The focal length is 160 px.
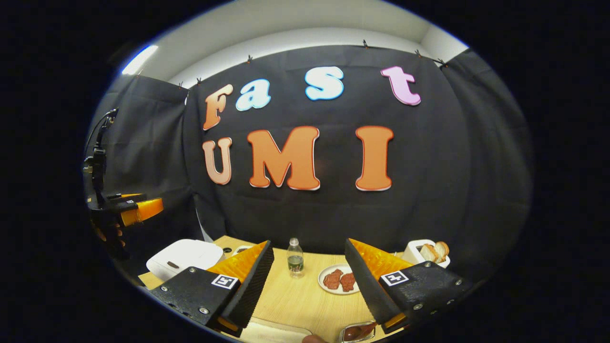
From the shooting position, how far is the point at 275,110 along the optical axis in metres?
0.658

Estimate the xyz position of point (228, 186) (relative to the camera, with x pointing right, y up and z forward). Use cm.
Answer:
(-43.5, -7.8, 78.1)

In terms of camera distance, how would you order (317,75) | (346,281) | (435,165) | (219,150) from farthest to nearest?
(219,150) > (317,75) > (435,165) > (346,281)

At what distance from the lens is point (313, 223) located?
2.240ft

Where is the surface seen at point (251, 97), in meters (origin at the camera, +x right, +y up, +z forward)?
(-0.290, 0.468, 0.680)

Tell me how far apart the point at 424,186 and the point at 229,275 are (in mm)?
747

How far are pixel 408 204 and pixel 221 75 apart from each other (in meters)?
1.399

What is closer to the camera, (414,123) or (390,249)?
(414,123)

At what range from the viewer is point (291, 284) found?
439 mm

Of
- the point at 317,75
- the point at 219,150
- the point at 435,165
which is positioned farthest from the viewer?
the point at 219,150

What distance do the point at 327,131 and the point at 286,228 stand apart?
559 mm

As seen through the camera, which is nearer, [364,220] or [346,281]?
[346,281]

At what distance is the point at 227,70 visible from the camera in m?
0.698

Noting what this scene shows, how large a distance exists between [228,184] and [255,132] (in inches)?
14.41

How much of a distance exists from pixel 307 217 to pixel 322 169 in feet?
0.874

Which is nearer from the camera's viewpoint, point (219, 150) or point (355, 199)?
point (355, 199)

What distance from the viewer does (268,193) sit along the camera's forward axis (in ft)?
2.364

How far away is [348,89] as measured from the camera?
575mm

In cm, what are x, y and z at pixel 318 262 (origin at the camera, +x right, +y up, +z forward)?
(5.6, -45.7, 59.1)

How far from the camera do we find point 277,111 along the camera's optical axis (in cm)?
65.7

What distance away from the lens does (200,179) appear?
838mm

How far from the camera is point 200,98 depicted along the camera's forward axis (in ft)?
2.529

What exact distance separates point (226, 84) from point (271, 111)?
45.8cm
